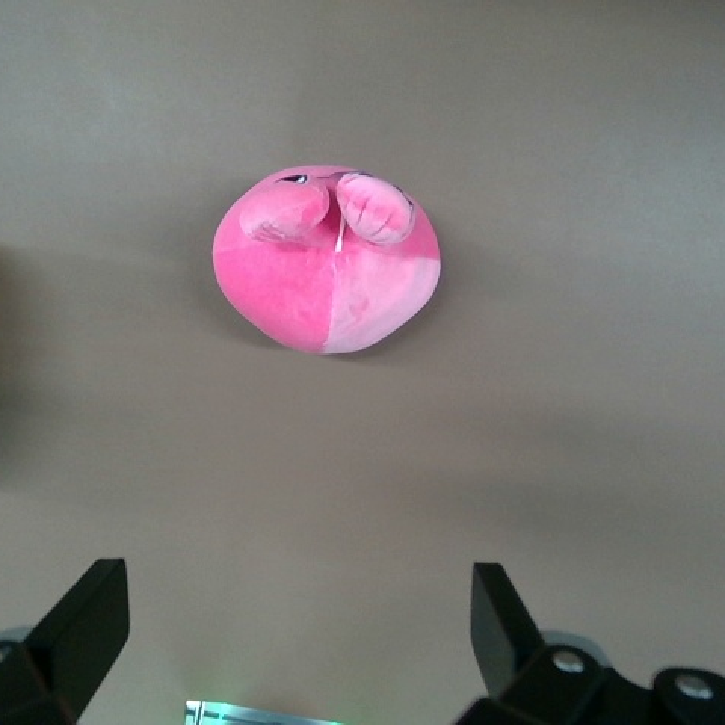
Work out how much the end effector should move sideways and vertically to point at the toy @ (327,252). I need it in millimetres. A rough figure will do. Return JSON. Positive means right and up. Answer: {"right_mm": 0, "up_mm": 109}
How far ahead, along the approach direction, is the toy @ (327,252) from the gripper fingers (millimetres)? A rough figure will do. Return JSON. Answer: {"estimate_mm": 262}
